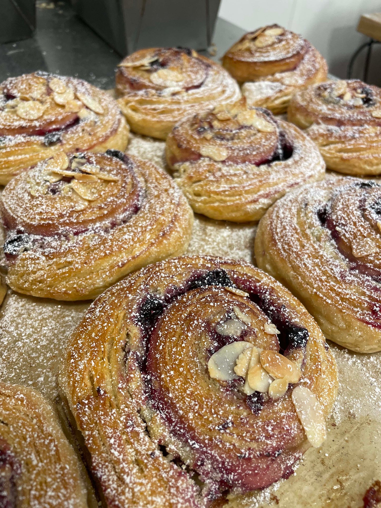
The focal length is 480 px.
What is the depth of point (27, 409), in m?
0.175
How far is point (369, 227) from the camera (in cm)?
22.0
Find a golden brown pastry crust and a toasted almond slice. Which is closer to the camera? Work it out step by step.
Golden brown pastry crust: at (240, 161), depth ≈ 26.2 cm
Toasted almond slice: at (310, 415), depth ≈ 17.6 cm
Depths: 17.6 < 26.2
Closer to the camera: toasted almond slice
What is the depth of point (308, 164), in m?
0.266
